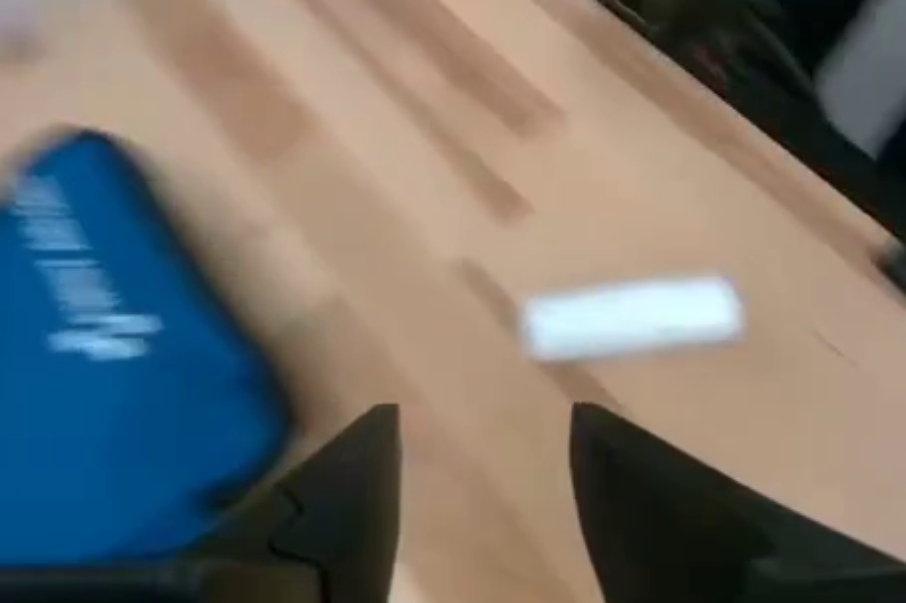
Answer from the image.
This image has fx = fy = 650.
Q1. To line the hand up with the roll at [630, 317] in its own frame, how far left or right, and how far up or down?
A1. Right: 2.5 in / down: 1.0 in.

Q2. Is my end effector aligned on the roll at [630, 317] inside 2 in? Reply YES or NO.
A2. NO.

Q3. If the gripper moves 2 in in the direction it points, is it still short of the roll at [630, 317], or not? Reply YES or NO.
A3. YES.

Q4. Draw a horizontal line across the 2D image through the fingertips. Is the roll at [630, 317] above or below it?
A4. Above.

